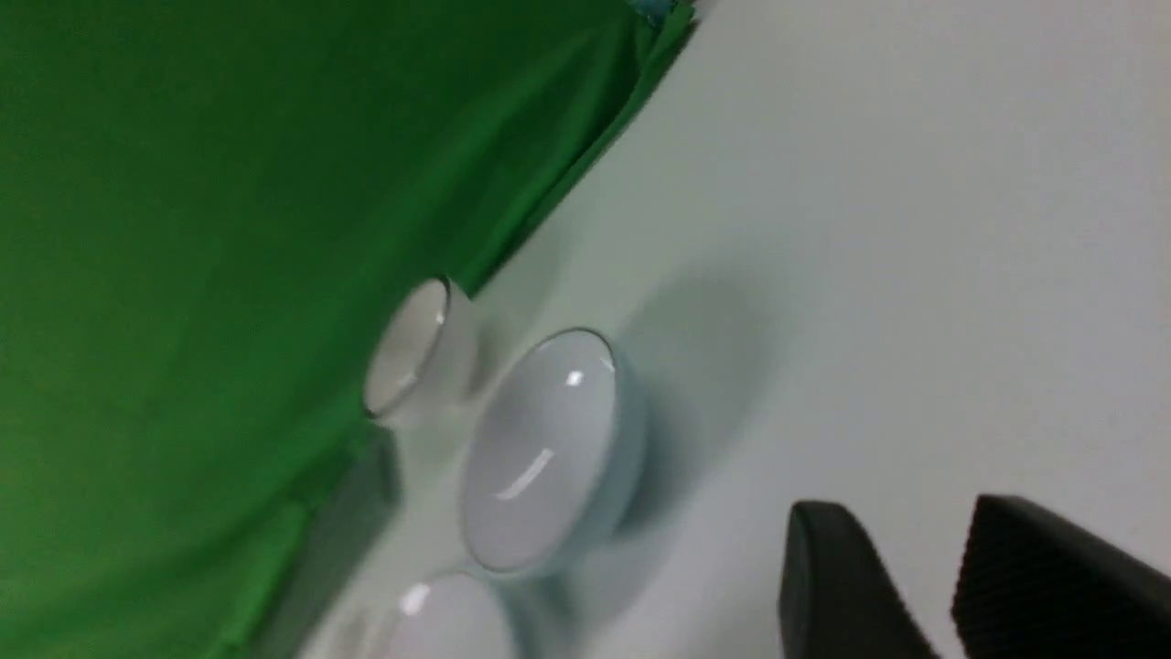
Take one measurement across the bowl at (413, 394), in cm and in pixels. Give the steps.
Real size ≈ 11.0 cm
Opposite edges: (406, 425), (443, 278)
Size in the image = sqrt((443 - 406)^2 + (425 - 278)^2) = 152 px
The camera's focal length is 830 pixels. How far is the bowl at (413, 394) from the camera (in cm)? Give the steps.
Distance from the camera = focal length * real size / size in the image = 830 * 11.0 / 152 = 60.1 cm
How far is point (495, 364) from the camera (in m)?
0.597
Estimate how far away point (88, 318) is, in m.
0.630
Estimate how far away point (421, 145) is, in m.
0.623
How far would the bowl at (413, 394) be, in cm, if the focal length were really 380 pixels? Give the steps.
Distance from the camera = focal length * real size / size in the image = 380 * 11.0 / 152 = 27.5 cm
